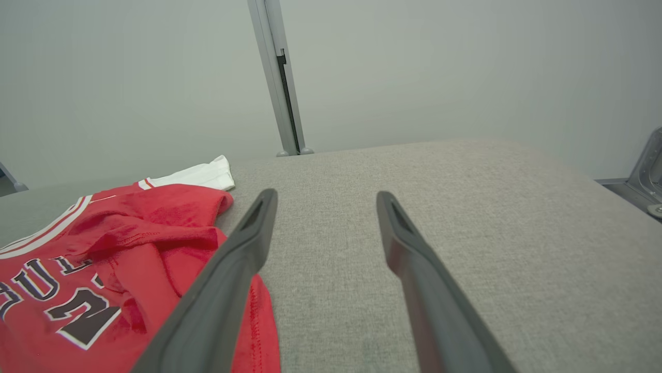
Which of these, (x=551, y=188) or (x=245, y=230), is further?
(x=551, y=188)

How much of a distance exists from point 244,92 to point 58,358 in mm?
590

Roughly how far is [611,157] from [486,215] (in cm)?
78.4

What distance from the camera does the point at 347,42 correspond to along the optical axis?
56.6 centimetres

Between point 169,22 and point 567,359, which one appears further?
point 169,22

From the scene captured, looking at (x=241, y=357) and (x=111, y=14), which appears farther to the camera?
(x=111, y=14)

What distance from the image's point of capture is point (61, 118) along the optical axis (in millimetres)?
683

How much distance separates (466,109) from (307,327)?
650 millimetres

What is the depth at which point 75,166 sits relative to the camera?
770 mm

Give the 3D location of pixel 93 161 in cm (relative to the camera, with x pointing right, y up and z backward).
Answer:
(-72.4, 6.8, -75.6)

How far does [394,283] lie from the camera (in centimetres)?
19.0

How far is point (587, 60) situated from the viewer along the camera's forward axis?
1.811ft

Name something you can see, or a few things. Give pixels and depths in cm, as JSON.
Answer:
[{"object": "jersey", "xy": [103, 259], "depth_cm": 21.9}]

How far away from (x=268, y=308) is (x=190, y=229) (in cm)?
9.7

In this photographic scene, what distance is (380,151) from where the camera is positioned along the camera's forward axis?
0.397 m

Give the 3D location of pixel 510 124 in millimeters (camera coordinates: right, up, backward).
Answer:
(468, 154, -646)

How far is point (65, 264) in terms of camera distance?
21.4cm

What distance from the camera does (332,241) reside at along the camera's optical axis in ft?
0.760
